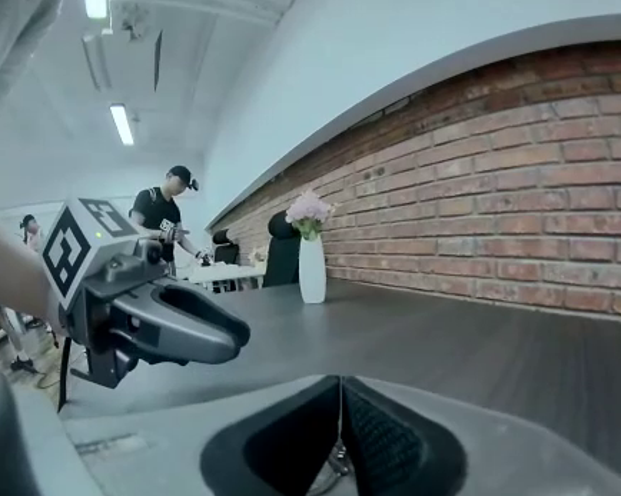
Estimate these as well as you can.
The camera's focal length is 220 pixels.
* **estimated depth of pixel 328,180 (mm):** 1085
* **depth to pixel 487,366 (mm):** 201
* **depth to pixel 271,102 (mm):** 1378
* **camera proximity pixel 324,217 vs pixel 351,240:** pixel 324,217
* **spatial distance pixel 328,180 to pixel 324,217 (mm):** 588
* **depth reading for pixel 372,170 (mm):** 832
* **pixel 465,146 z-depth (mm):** 515
